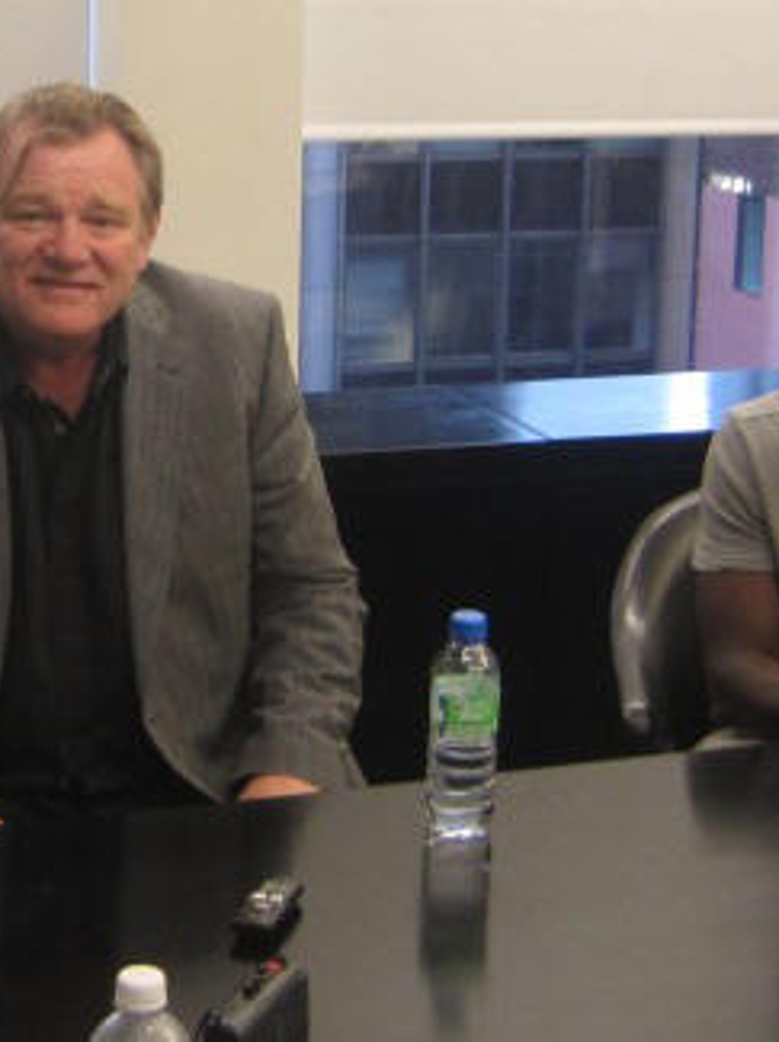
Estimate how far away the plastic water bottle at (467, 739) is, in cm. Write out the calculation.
Edges: (467, 608), (460, 842)
Actual size: about 23.7 cm
Apparent size = sqrt((467 - 460)^2 + (842 - 608)^2) = 234 px
Focal length: about 2230 px
Distance from the camera = focal length * actual size / apparent size = 2230 * 23.7 / 234 = 225.9 cm
